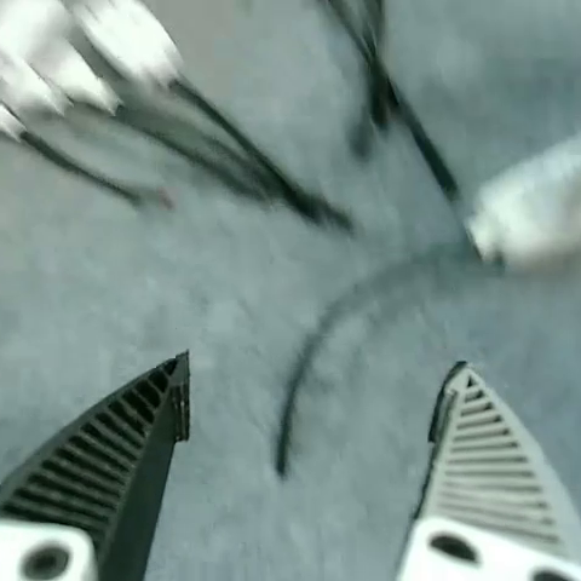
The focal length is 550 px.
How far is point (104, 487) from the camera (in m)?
0.089
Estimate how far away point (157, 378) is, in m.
0.123
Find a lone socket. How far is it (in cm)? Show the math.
Position in the image: (542, 213)
Edge pixels: (524, 160), (570, 253)
Apparent span = sqrt((570 - 524)**2 + (253 - 160)**2) = 104 px
Real span ~ 3.9 cm
Distance = focal length * real span / apparent span = 550 * 3.9 / 104 = 20.6 cm
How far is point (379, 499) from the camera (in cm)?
19.9
